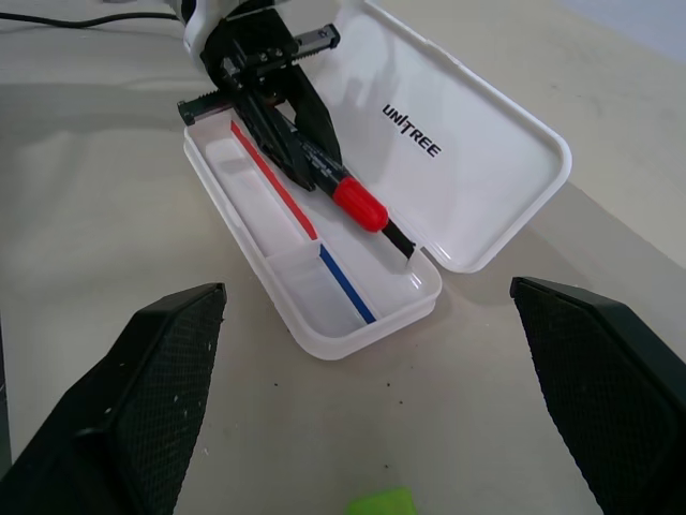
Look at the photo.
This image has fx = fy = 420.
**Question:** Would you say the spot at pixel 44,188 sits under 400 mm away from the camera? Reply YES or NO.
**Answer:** YES

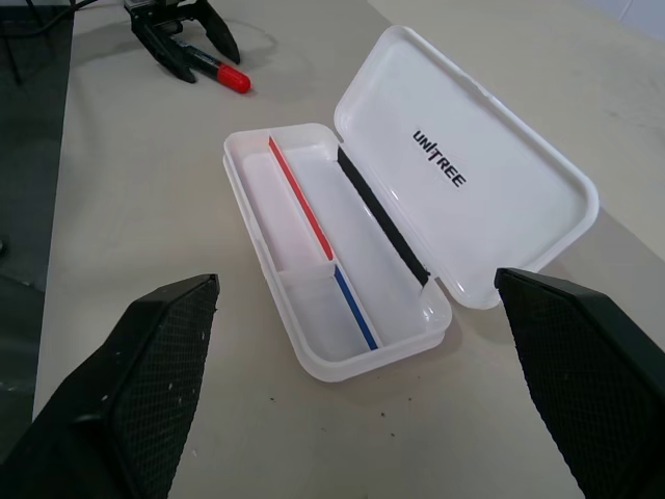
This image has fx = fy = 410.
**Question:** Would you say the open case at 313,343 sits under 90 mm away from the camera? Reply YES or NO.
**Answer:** NO

